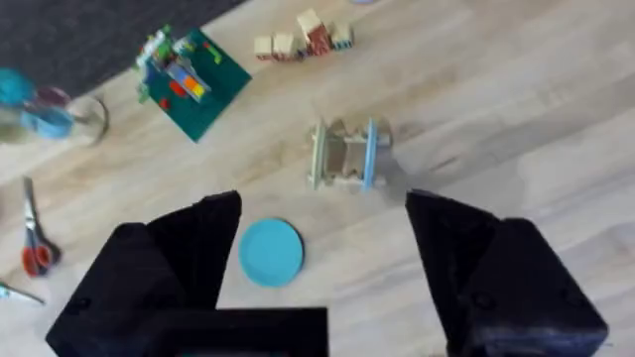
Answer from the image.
Give an estimate of the distance between the surface at (474, 185) and the surface at (617, 338). Give it in inches. Approximately 10.7 in.
how about the surface at (474, 185), is it farther than 9 in from the camera
True or false? True.
Can you tell if the surface at (617, 338) is more than 8 in away from the camera? True or false? True.
Say the depth of the surface at (209, 54). Give it in inches. Approximately 26.5 in.
depth from camera for the surface at (361, 156)
Give it in inches. Approximately 23.3 in.
Give me the range from the camera to the surface at (535, 193). Give it in inches. Approximately 20.8 in.
distance the surface at (596, 84) and the surface at (535, 193)
Give it in inches. Approximately 7.0 in.
So how far is the surface at (544, 102) from the surface at (361, 156) (inches)? Approximately 11.0 in.
